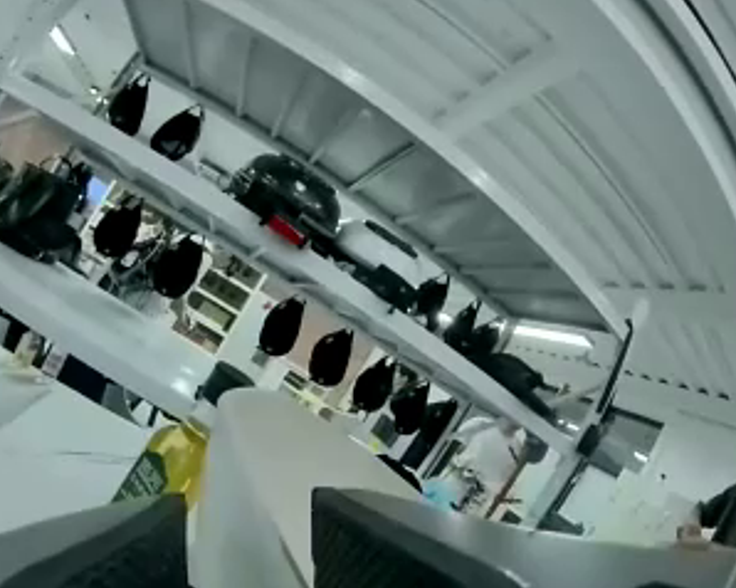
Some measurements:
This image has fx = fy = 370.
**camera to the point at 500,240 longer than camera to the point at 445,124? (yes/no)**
no

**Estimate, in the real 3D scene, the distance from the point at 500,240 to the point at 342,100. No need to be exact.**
around 0.7m

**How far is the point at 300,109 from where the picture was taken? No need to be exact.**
around 1.1m

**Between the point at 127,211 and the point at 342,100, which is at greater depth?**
the point at 127,211

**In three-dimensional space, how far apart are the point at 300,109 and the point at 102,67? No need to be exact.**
around 4.6m

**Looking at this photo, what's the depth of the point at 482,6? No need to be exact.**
around 1.6m

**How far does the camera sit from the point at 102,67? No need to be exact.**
around 3.6m

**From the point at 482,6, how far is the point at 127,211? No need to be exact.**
around 1.8m

